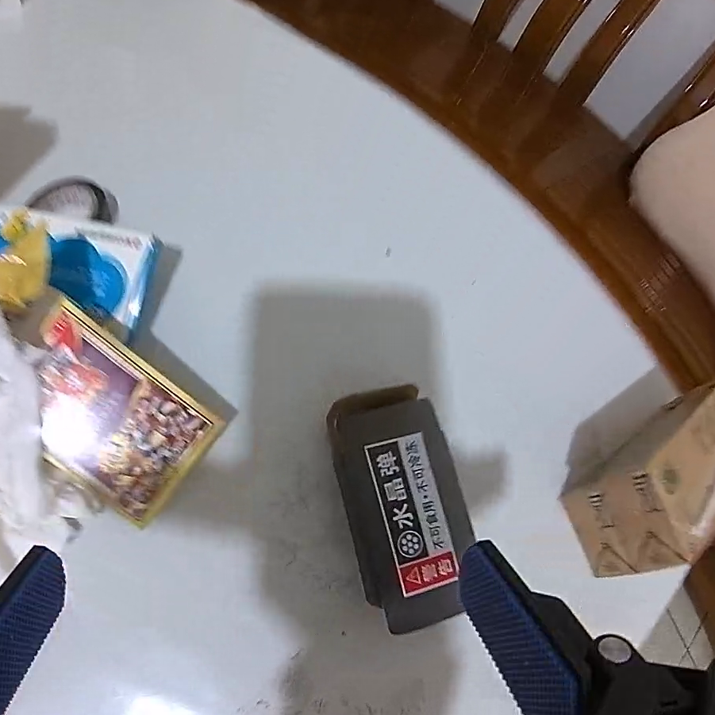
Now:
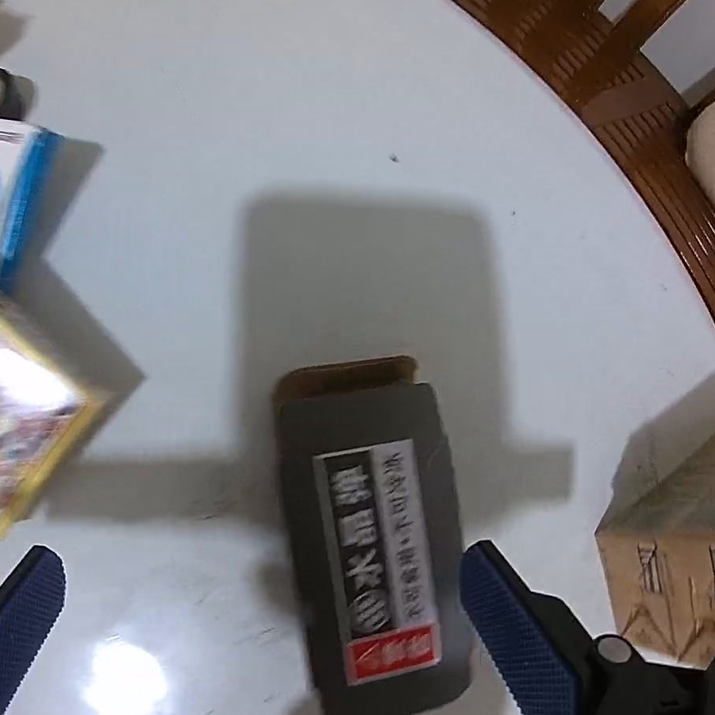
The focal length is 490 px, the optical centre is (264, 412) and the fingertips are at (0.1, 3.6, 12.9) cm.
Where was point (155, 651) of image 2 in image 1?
[259, 602]
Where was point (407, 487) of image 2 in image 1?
[422, 463]
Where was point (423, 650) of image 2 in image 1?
[448, 570]
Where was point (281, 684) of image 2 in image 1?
[351, 620]
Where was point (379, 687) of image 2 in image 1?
[423, 597]
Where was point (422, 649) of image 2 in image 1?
[447, 569]
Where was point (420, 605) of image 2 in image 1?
[442, 539]
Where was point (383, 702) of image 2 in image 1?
[428, 610]
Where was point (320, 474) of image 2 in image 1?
[368, 457]
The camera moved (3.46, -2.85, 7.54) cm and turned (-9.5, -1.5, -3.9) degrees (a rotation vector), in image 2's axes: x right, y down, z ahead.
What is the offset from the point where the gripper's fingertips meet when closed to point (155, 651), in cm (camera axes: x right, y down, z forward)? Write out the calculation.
Match in image 1: (259, 602)
Lens distortion: too large to triangulate
Depth by eye ≈ 14.6 cm
Right of the camera ≈ -3.7 cm
Down from the camera ≈ 7.9 cm
Offset = (right, down, depth) - fingertips = (-3.7, 7.9, 14.6) - (0.1, 3.6, 12.9) = (-3.8, 4.3, 1.7) cm
Would the fingertips close on that exact spot? no
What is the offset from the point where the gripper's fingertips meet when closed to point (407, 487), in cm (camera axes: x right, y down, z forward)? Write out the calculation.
Match in image 1: (422, 463)
Lens distortion: small
Corrected for the turn = (422, 463) rotated by (9.5, 1.5, 3.9) degrees = (434, 393)
Disparity in y = 393 - 487 = -94 px
Pixels from centre = 393 - 412 = -19 px
Depth = (focal length * move down - pixels from centre * move ahead) / disparity = (490 * (-2.85) - (-19) * 7.54) / (-94) = (-1396.5 - (-143.26)) / (-94) = -1253.24 / (-94) = 13.3 cm
Right of the camera ≈ 4.1 cm
Down from the camera ≈ 2.1 cm
Offset = (right, down, depth) - fingertips = (4.1, 2.1, 13.3) - (0.1, 3.6, 12.9) = (4.0, -1.5, 0.4) cm
Would the fingertips close on that exact spot? maybe
